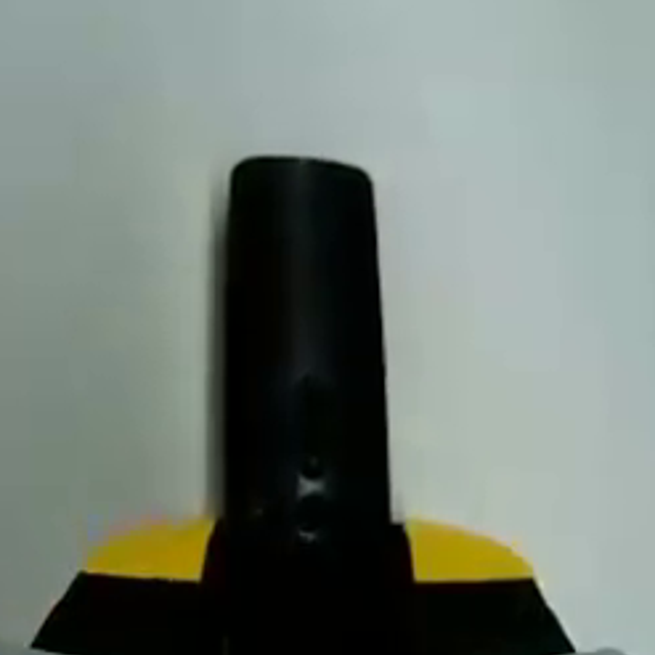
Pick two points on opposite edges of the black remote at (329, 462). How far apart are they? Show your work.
Actual span ≈ 3.4 cm
Endpoints: (222, 469), (389, 459)
Span in pixels = sqrt((389 - 222)^2 + (469 - 459)^2) = 167 px
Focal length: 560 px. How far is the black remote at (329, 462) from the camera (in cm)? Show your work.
Distance from the camera = focal length * actual span / span in pixels = 560 * 3.4 / 167 = 11.4 cm
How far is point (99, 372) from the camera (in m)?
0.14
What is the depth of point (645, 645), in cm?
10.8
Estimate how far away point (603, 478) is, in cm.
12.6
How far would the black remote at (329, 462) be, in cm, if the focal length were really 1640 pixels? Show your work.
Distance from the camera = focal length * actual span / span in pixels = 1640 * 3.4 / 167 = 33.4 cm
